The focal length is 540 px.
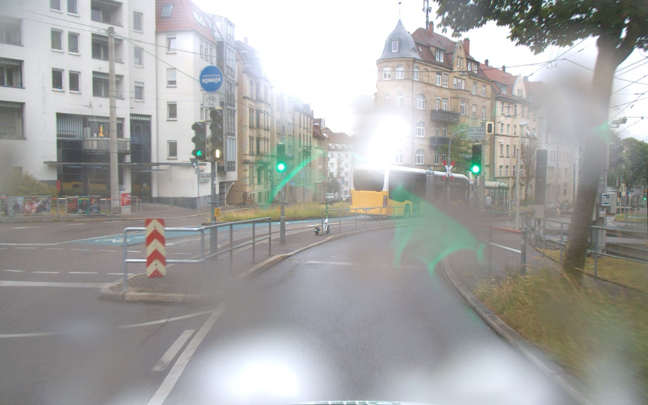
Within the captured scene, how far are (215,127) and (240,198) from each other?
43.2 ft

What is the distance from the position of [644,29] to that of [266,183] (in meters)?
68.0

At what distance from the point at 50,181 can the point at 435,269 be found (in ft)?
119

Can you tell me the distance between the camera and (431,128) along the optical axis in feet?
235

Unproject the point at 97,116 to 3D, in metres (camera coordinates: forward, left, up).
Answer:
(42.61, 18.13, 6.13)

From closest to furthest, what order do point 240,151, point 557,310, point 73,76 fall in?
point 557,310 < point 73,76 < point 240,151

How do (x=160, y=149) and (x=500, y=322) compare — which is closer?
(x=500, y=322)

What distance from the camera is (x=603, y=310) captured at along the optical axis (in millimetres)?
4307

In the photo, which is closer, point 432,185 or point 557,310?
point 557,310

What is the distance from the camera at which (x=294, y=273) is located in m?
10.8

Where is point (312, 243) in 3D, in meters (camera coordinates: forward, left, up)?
(17.65, 0.54, -1.35)

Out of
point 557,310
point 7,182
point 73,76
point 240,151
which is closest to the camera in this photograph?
point 557,310

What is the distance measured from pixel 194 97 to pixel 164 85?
2.86m

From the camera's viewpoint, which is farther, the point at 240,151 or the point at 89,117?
the point at 240,151

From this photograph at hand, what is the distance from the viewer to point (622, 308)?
431cm

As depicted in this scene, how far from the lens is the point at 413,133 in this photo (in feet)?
203

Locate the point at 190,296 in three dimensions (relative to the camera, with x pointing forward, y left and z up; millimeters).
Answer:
(7719, 1965, -1315)

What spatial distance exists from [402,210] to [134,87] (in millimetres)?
25599

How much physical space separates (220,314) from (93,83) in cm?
4065

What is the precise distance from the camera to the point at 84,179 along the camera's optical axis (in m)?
43.0

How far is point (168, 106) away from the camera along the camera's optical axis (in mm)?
47867

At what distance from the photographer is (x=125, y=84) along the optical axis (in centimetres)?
4438

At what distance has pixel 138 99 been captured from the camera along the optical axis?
48546mm
